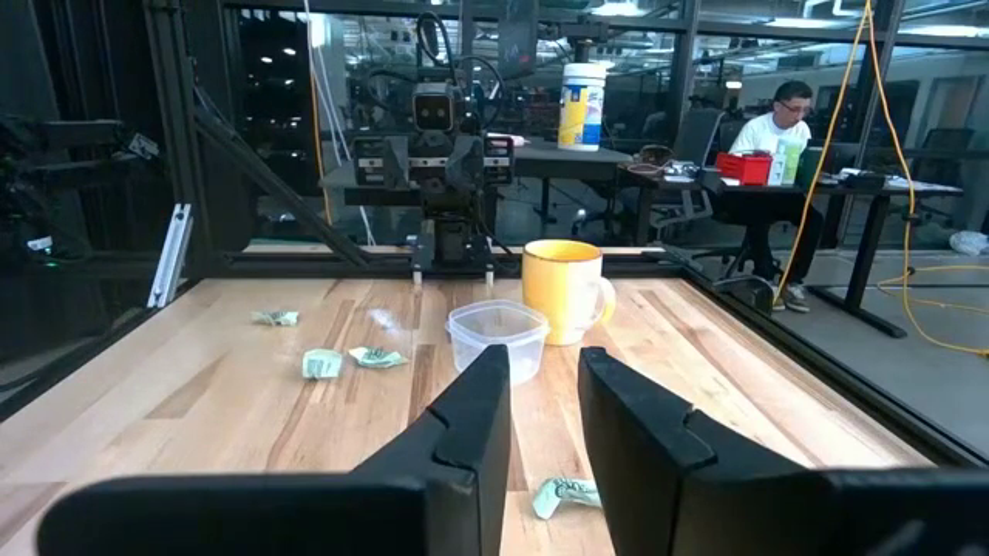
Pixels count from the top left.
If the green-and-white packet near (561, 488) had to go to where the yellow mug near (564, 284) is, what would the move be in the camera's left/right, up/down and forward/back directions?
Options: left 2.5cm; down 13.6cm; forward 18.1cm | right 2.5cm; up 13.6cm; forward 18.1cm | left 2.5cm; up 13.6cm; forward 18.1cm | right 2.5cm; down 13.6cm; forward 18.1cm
right 2.5cm; up 13.6cm; forward 18.1cm
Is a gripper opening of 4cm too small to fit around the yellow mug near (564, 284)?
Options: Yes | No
Yes
